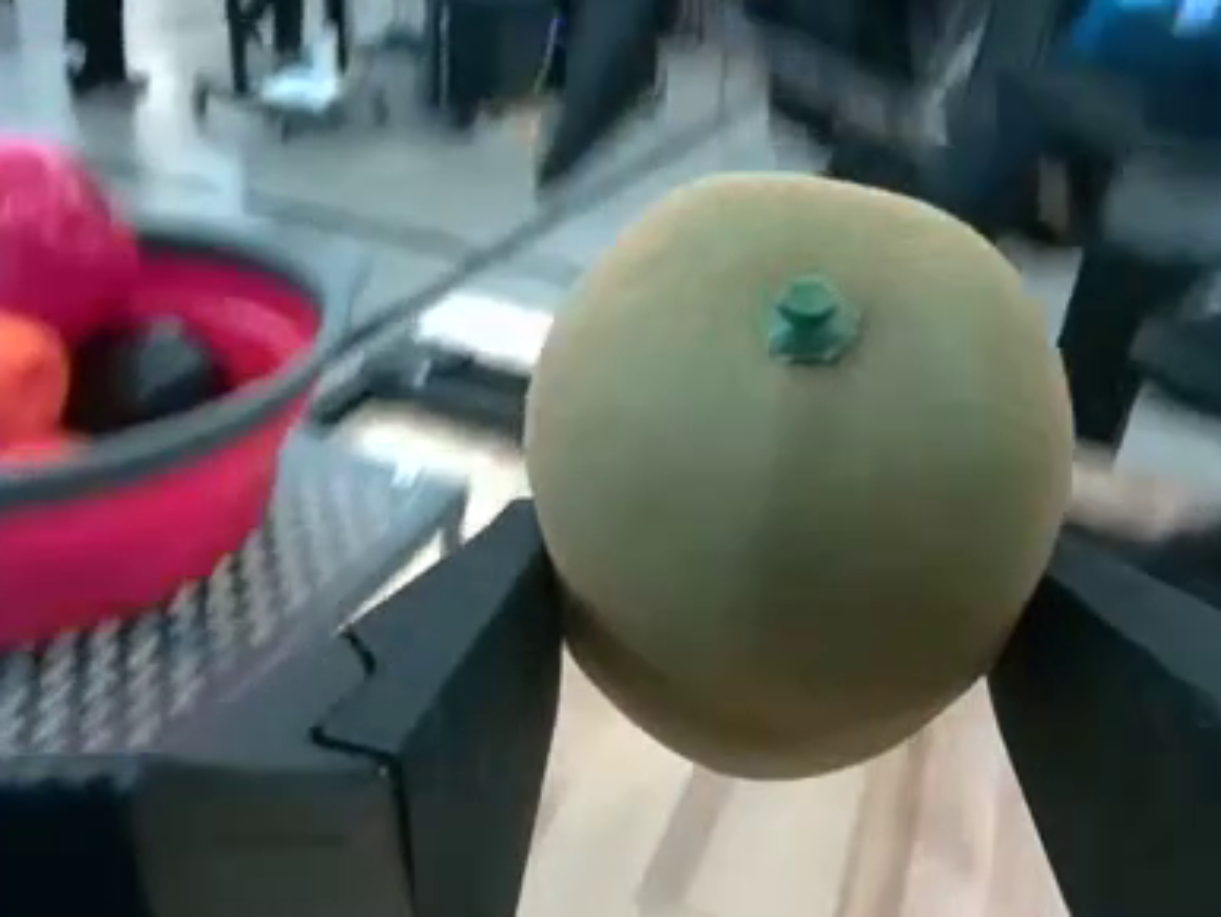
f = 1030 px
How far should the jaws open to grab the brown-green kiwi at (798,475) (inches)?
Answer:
1.8 inches
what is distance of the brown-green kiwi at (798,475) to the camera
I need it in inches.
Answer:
3.2 inches
